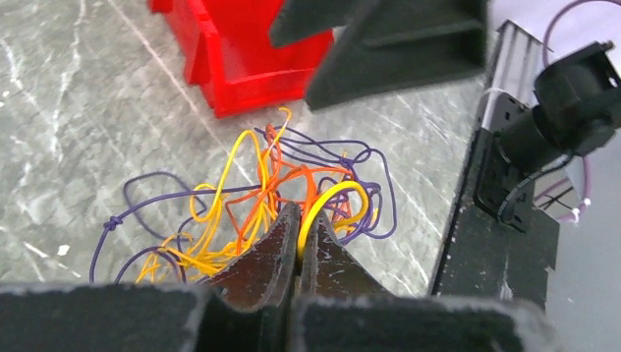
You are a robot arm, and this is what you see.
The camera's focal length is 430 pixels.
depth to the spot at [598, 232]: 19.6 inches.
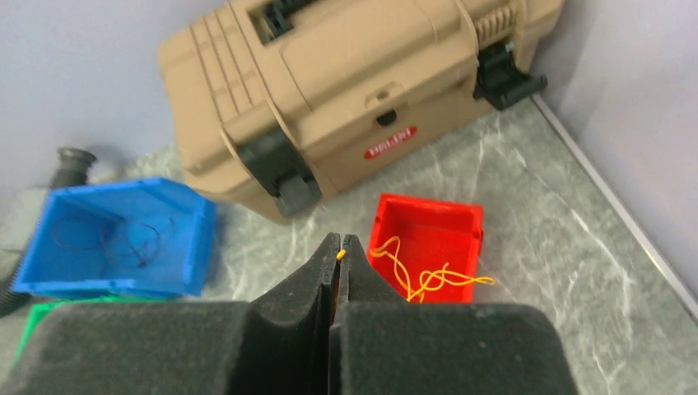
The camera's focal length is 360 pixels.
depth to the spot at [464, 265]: 17.6 inches.
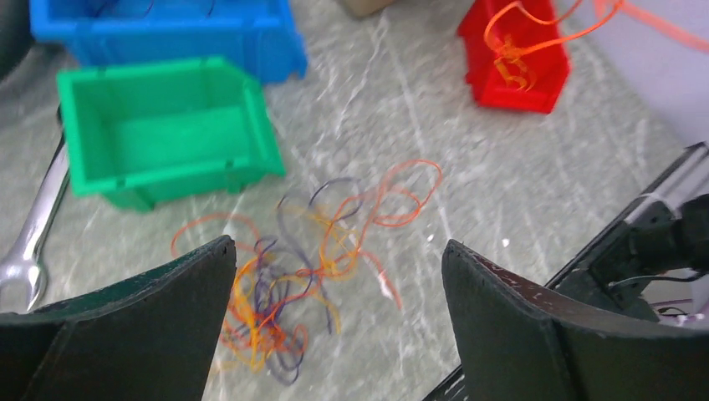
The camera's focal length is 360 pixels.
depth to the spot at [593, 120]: 22.9 inches.
